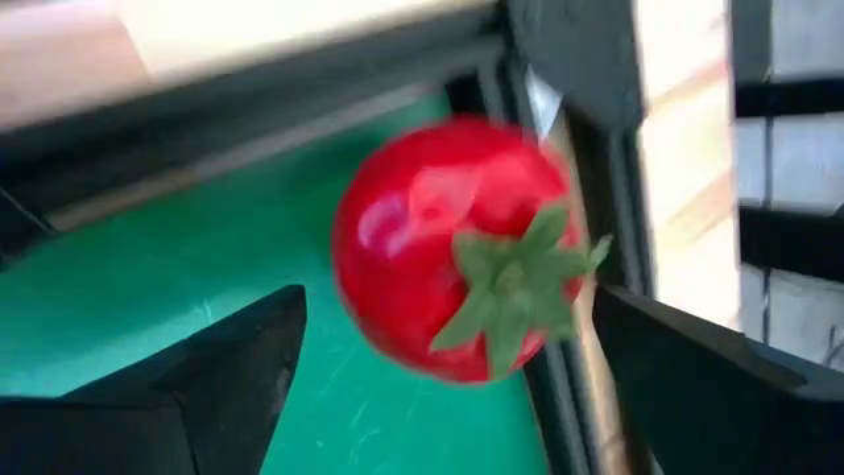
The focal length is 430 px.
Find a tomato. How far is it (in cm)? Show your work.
Position in the image: (462, 185)
Endpoints: (413, 131), (508, 369)
Apparent size = √((508 − 413)² + (369 − 131)²) = 256 px
Actual size ≈ 6.6 cm
Distance = focal length × actual size / apparent size = 430 × 6.6 / 256 = 11.1 cm
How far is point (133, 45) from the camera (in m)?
0.12
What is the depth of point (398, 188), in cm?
10.4
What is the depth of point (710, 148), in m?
0.25
